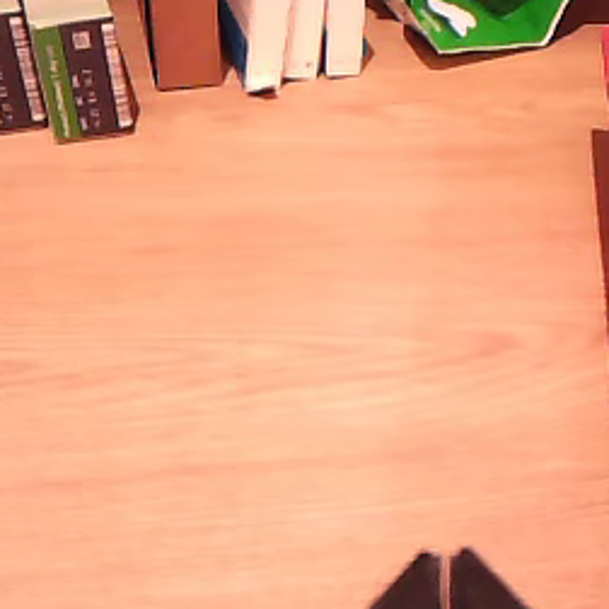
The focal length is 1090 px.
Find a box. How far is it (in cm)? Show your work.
Position in the image: (83, 71)
Edges: (29, 31), (109, 13)
Size in pixels = sqrt((109 - 29)**2 + (31 - 13)**2) = 82 px
Actual size ~ 3.0 cm
Depth = focal length * actual size / size in pixels = 1090 * 3.0 / 82 = 39.9 cm
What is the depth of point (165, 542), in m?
0.283
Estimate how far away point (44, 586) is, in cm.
27.3
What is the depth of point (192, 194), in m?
0.418
